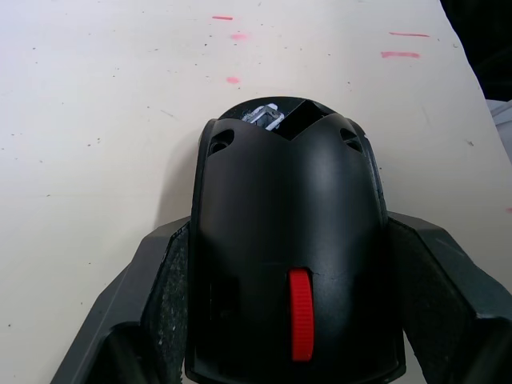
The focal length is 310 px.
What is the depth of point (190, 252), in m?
0.085
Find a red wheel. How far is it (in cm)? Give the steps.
Position in the image: (300, 325)
Edge pixels: (300, 268), (303, 360)
Size in the image = sqrt((303 - 300)^2 + (360 - 268)^2) = 92 px
Real size: about 2.0 cm
Distance from the camera = focal length * real size / size in the image = 310 * 2.0 / 92 = 6.7 cm
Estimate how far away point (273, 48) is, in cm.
16.5
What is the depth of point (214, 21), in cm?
17.5
